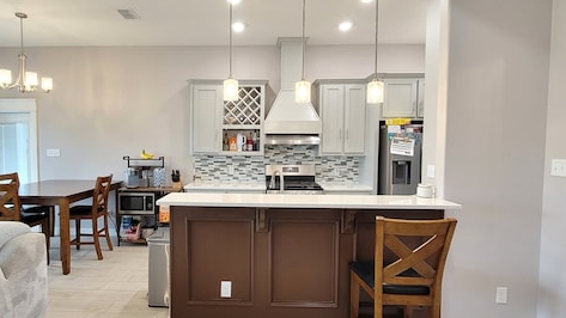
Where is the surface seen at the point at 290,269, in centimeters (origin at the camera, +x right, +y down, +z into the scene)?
(4, 81, 241)

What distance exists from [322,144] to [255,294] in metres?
2.63

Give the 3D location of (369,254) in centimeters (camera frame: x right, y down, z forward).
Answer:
(61, 69, 244)

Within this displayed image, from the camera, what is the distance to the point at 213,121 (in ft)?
14.8

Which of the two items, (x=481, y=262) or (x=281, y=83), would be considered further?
(x=281, y=83)

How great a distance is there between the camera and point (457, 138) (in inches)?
96.7

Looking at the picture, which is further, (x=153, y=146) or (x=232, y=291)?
(x=153, y=146)

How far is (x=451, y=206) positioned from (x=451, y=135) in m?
0.51

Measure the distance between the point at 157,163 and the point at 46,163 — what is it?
5.78 ft

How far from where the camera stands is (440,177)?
98.3 inches

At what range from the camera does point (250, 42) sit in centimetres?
469

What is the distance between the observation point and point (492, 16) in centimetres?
245

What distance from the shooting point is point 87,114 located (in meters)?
4.81

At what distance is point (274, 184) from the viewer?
187 inches

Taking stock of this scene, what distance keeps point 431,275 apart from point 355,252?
1.85 feet

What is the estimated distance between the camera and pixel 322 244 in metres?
2.43

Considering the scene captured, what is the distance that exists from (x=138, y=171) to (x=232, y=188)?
55.2 inches

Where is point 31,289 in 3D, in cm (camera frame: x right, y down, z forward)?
(-173, 90, 210)

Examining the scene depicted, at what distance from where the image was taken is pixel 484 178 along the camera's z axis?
2.47 m

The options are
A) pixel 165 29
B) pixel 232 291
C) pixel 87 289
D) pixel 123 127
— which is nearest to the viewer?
pixel 232 291

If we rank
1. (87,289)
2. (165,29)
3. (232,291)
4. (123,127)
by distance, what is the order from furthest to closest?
(123,127)
(165,29)
(87,289)
(232,291)

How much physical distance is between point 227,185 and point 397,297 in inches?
125
